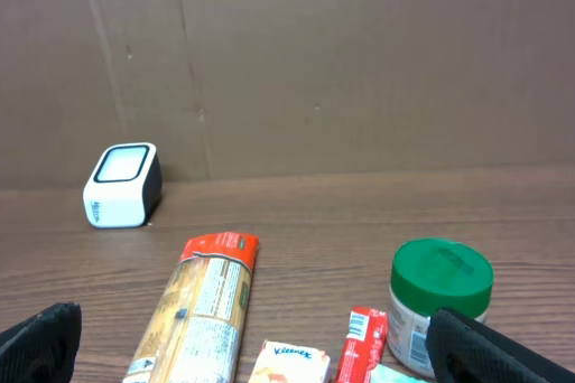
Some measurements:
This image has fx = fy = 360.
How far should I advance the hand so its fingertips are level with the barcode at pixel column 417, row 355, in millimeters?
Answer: Estimated 118 mm.
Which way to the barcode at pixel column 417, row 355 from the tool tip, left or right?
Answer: I'd say right.
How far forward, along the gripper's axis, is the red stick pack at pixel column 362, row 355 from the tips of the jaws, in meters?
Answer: Approx. 0.133 m.
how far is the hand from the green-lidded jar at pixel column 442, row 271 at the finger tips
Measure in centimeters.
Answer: 20.6 cm from the fingertips.
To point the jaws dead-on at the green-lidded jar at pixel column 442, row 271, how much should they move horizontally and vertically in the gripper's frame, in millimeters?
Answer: Move the gripper 129 mm to the right and 85 mm down.
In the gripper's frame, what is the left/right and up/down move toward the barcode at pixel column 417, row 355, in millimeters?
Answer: The alignment correction needed for the barcode at pixel column 417, row 355 in the end effector's frame is 116 mm to the right and 146 mm down.
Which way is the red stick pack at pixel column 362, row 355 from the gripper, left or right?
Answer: The answer is right.
